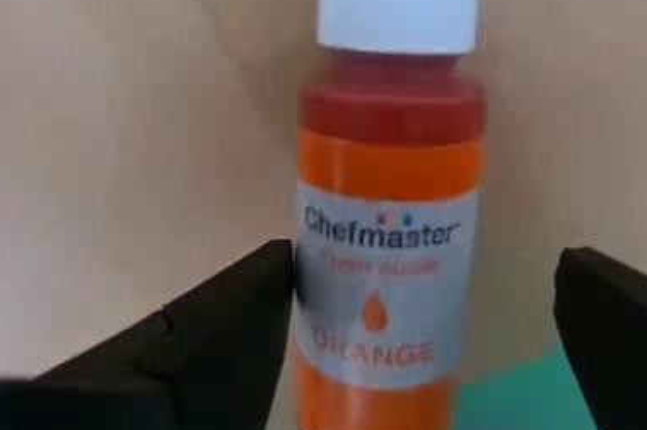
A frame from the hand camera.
1. Please say distance from gripper finger tip until the orange food-colouring bottle located at (388, 122).
37 mm
